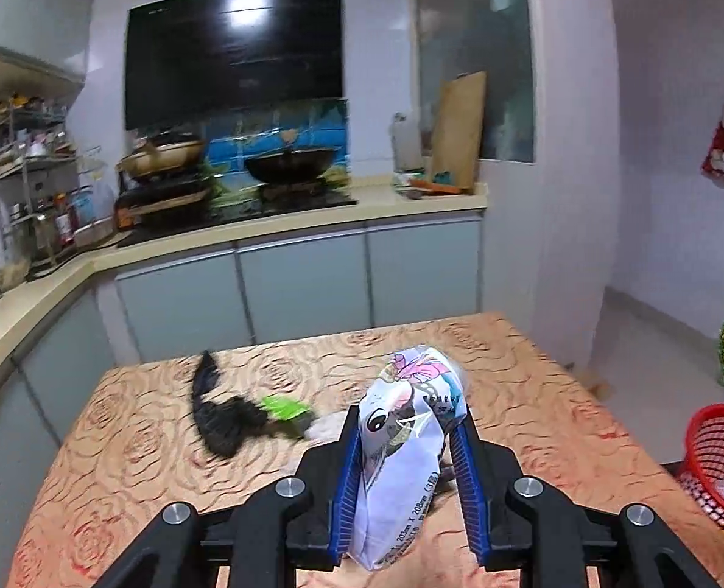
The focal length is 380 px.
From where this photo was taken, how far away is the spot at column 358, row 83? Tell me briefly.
Somewhere near 138 centimetres.
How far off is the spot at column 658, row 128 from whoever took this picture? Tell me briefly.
Approximately 148 centimetres.
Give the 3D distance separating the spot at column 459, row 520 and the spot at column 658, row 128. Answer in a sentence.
They're about 231 centimetres apart.
